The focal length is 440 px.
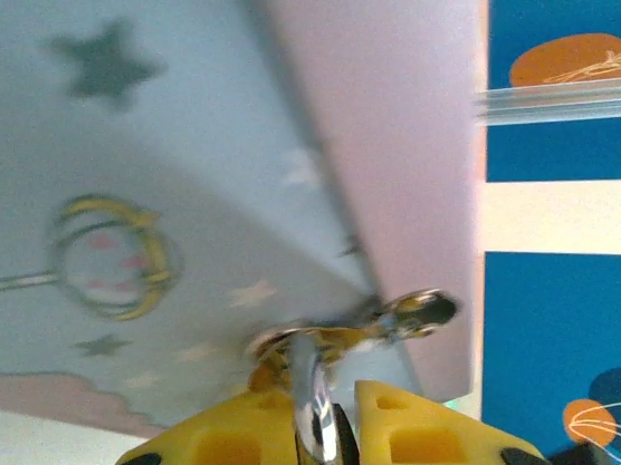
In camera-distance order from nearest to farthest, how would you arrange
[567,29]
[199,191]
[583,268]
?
[199,191] < [567,29] < [583,268]

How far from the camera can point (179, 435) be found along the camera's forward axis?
7.0cm

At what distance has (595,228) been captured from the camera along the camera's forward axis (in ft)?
2.00

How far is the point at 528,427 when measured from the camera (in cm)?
57.6

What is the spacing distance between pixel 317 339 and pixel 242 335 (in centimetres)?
1.3

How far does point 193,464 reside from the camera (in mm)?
63

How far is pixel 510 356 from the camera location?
0.61 metres

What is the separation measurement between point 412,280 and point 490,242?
63.4 cm

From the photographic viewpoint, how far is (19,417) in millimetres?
128

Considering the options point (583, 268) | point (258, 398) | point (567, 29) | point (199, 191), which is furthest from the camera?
point (583, 268)

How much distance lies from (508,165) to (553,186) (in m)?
0.07

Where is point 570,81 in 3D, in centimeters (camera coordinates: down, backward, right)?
(-22.1, -63.1, 38.1)

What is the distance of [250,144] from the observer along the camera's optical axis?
4.8cm

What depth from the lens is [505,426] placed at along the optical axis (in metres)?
0.59

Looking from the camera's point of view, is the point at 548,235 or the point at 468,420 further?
the point at 548,235

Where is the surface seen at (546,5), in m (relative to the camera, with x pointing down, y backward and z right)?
(-0.265, -0.503, 0.275)

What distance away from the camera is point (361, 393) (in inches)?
3.29

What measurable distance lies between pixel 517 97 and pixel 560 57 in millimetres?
89

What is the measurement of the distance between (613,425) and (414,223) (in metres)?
0.66

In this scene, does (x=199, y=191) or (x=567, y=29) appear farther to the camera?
(x=567, y=29)

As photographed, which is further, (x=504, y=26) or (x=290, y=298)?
(x=504, y=26)

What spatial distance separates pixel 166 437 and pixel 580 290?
66.4 centimetres

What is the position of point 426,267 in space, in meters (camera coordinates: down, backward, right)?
(0.006, -0.072, 0.019)
